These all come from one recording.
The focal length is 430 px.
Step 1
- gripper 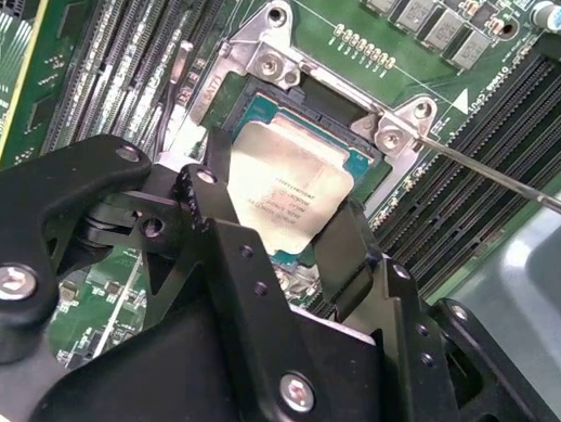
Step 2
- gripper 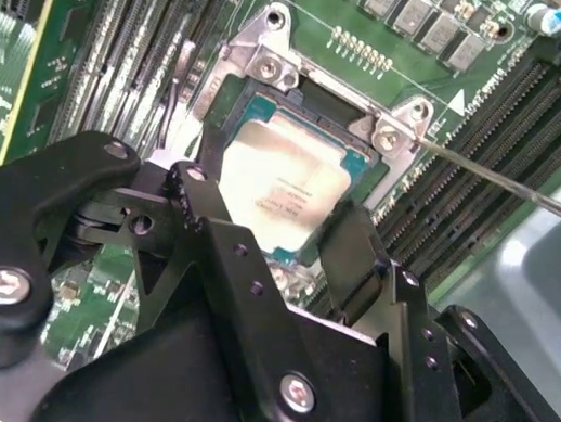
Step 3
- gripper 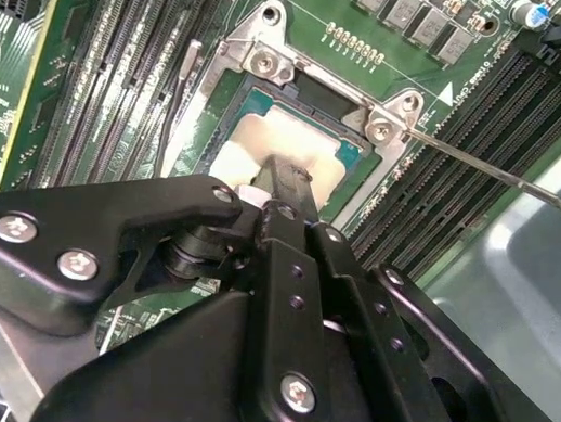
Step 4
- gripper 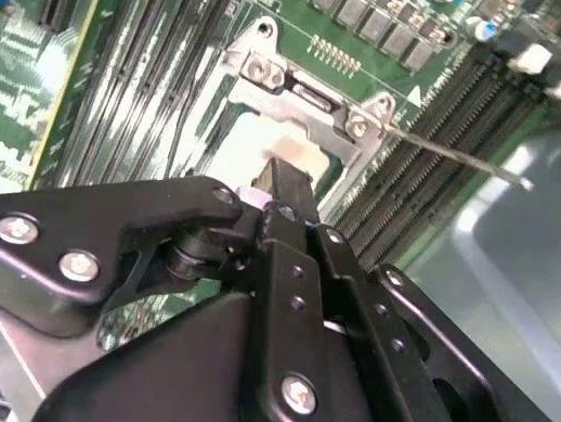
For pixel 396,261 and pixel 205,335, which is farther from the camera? Pixel 396,261.
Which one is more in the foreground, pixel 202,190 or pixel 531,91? Pixel 202,190.
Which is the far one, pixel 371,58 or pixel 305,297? Pixel 371,58.
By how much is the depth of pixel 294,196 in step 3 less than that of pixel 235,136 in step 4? 35 mm.
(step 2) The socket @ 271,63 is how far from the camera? 132 mm.
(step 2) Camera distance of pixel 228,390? 65 mm.
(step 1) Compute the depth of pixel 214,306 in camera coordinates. 77 mm.
